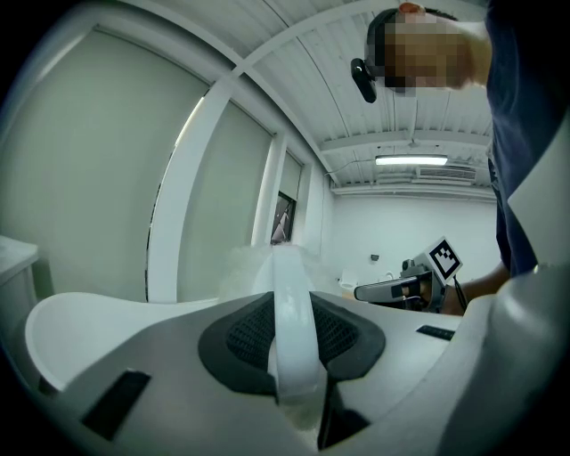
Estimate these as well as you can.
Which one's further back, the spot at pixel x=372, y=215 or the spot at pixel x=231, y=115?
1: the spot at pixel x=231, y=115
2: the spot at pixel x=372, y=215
2: the spot at pixel x=372, y=215
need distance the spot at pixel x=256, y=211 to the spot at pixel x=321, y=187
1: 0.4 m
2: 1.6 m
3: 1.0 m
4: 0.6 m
2: 1.6 m
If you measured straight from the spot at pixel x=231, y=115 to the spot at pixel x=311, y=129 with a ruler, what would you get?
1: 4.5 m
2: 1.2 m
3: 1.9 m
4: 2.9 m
2: 1.2 m
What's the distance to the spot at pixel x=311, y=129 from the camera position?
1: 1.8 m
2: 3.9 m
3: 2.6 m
1: 1.8 m
